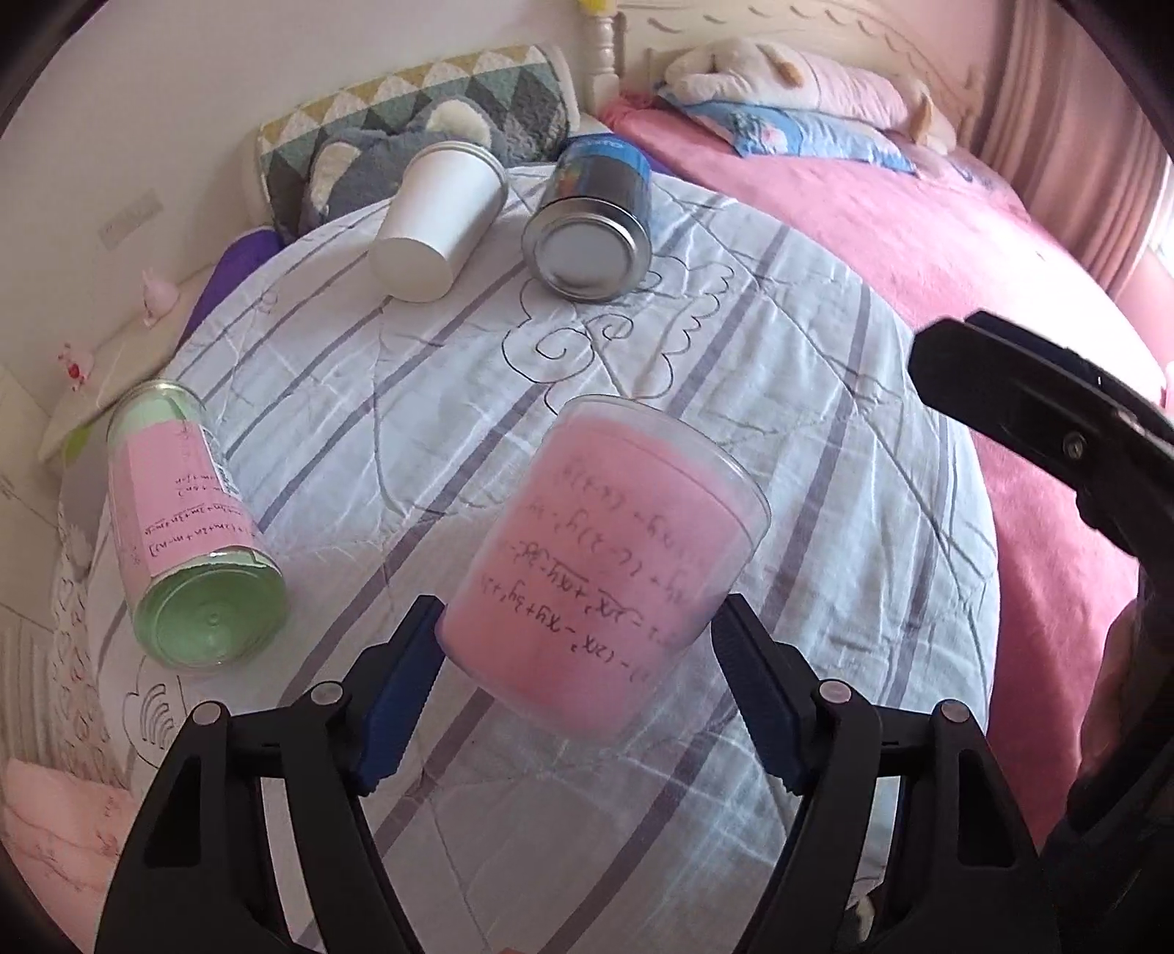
Which is more close to camera, the pink label at (202, 498) or the white paper cup at (454, 190)? -> pink label
What does the pink cup at (629, 528) measure across? Report lengths in meters. Leave out the unit. -> 0.054
Distance of the pink cup at (629, 528) relative to the blue can at (585, 240)? Report lengths in meters. Leave out the unit. -> 0.163
What's the spatial distance between the white paper cup at (454, 190) and the pink label at (202, 498)? Report lengths in meters. Leave out the unit. -> 0.212
